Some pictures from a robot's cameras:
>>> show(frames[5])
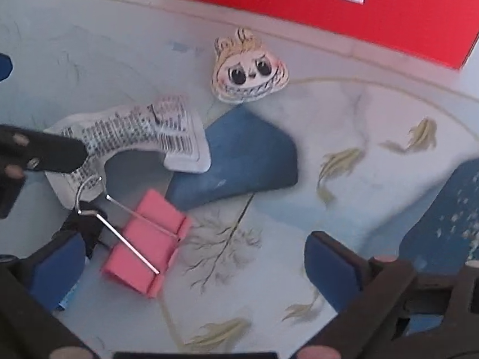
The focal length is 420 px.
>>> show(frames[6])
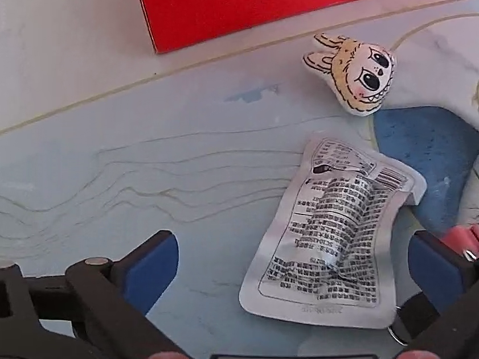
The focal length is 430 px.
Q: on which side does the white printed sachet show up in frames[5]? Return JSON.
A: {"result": "left"}
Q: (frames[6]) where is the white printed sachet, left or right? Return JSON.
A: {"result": "right"}
